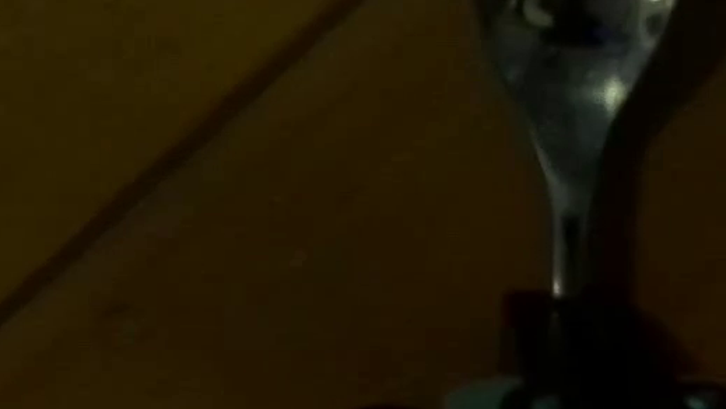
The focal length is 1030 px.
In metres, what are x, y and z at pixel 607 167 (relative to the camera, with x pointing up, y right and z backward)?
(0.006, 0.041, -0.170)

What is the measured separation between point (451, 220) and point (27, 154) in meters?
0.070

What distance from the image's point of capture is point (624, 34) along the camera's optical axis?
158 millimetres

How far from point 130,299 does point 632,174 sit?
86mm

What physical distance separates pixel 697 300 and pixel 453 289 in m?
0.042

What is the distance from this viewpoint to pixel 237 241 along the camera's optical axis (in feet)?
0.556

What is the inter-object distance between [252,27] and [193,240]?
0.118ft

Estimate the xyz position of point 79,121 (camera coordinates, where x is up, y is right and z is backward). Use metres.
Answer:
(0.013, -0.046, -0.167)

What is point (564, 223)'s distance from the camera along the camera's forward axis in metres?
0.165

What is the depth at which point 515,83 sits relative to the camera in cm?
16.1

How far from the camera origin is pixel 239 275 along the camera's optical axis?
0.558 feet

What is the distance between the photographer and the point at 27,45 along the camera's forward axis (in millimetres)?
165

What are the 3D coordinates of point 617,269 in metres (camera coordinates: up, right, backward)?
(-0.011, 0.043, -0.173)

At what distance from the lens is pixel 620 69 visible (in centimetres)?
15.9

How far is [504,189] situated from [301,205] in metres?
0.034

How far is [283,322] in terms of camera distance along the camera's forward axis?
171 mm

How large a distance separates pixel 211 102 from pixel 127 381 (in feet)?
0.159

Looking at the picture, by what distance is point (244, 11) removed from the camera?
0.166 meters
